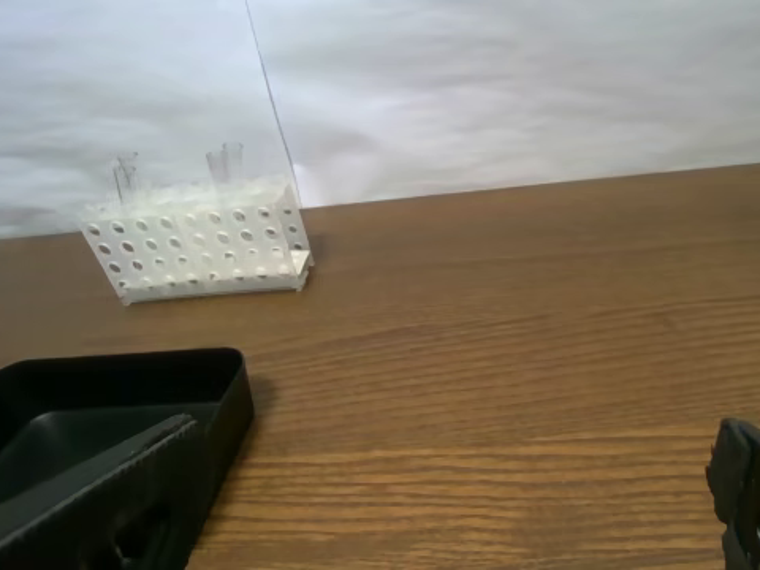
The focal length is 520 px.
| the black tray at 57,412 lateral offset from the fingertips | 291 mm to the left |
| forward end effector travel left to the black tray at 57,412 | 204 mm |
